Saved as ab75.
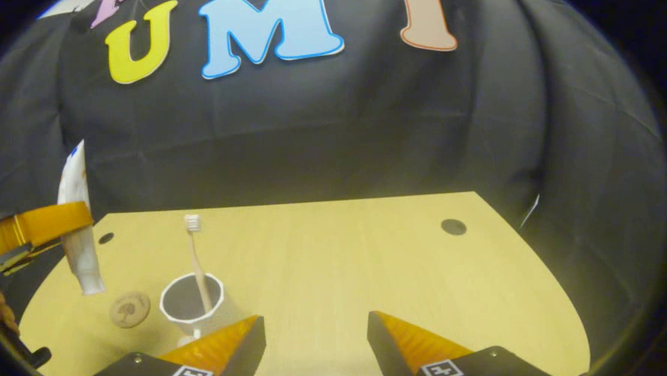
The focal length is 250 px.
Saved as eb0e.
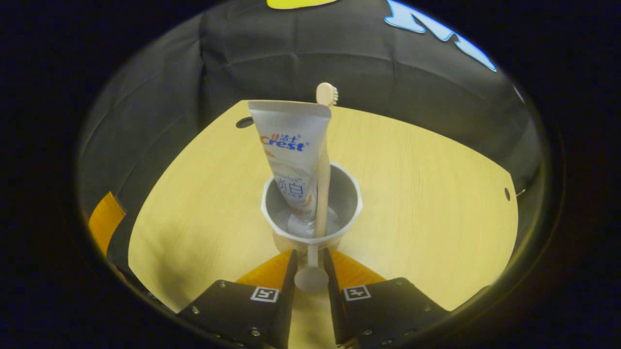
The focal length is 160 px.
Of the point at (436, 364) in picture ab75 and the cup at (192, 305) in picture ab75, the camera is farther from the cup at (192, 305) in picture ab75.
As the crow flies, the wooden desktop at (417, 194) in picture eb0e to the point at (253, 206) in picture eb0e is 30.3 centimetres.
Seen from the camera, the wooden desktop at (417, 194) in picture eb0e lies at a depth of 24.9 centimetres.
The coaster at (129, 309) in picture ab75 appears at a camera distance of 23.8 centimetres.
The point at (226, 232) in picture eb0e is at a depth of 21.8 centimetres.
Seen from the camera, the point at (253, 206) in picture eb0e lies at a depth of 24.7 centimetres.
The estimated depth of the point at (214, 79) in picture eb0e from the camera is 42.0 centimetres.
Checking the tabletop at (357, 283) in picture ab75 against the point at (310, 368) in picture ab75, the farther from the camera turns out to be the tabletop at (357, 283) in picture ab75.
